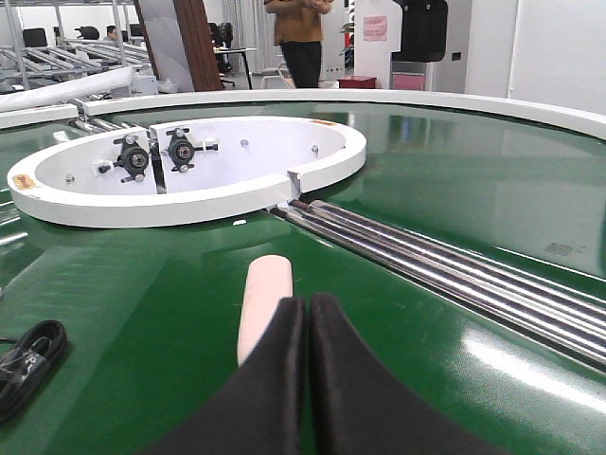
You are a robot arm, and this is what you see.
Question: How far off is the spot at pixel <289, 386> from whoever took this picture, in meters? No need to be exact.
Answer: Around 0.13 m.

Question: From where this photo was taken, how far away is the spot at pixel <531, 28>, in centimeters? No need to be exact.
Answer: It's roughly 324 cm from the lens.

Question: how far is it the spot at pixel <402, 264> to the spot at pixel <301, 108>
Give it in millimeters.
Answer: Straight line: 1098 mm.

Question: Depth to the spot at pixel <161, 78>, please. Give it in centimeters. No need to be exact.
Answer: Depth: 234 cm.

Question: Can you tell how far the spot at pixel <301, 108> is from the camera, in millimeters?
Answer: Roughly 1529 mm.

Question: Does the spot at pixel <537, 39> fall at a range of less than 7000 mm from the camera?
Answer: Yep

